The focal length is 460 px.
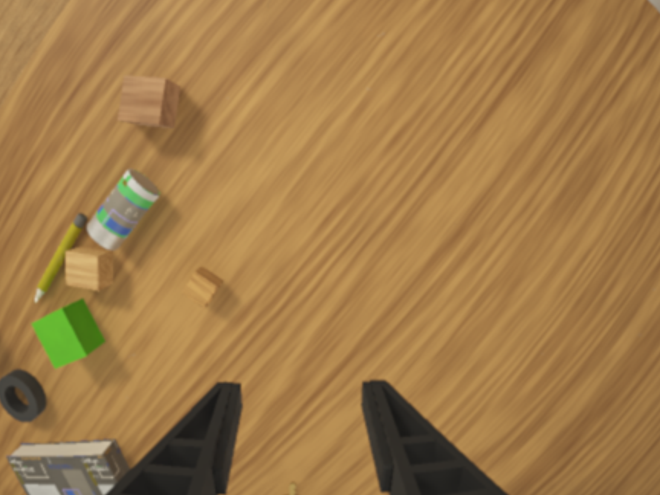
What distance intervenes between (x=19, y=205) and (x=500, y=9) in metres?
0.471

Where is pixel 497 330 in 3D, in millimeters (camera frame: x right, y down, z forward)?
(145, 74, 382)

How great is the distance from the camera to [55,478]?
38.2cm

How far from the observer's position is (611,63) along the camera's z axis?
0.343m

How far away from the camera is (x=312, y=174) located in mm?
361

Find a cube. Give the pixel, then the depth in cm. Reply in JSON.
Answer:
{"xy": [202, 286], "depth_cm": 35.4}

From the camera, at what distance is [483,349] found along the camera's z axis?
1.263 ft

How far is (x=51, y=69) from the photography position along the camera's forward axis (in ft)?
1.134

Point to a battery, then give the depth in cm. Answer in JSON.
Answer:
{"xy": [122, 210], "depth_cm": 33.4}

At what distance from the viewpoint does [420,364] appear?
0.387m

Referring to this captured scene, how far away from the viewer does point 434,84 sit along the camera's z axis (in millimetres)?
349

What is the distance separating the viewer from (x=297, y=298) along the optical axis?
378mm

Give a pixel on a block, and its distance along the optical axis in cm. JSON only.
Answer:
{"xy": [89, 268], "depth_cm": 34.6}

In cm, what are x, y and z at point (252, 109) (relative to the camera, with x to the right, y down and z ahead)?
(-6.1, -11.0, 35.3)
